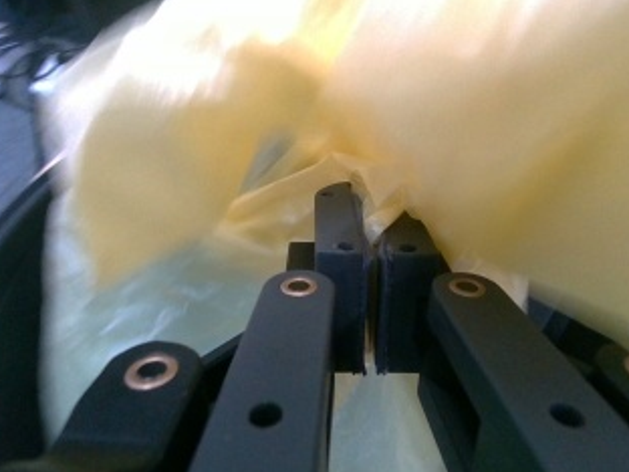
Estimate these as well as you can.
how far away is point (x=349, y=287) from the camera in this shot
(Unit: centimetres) around 8.9cm
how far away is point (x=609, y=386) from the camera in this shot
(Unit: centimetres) around 5.7cm
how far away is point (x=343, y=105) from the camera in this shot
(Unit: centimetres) around 10.8cm
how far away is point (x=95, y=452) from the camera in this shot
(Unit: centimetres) around 4.9cm
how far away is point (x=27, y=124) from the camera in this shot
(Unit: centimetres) around 151.0cm
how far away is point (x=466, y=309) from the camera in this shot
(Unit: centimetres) around 7.3cm
